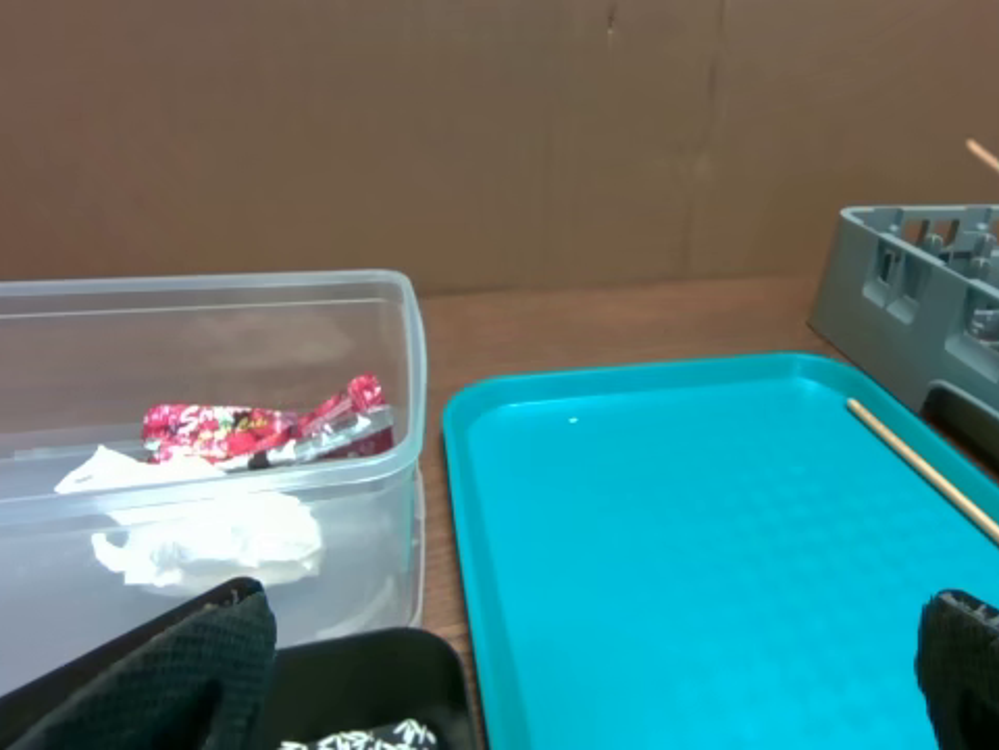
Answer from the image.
In this image, the teal tray at <710, 548> sits on the gripper's right.
The along-axis distance from the fingertips to the teal tray at <710, 548> works out to 20 cm.
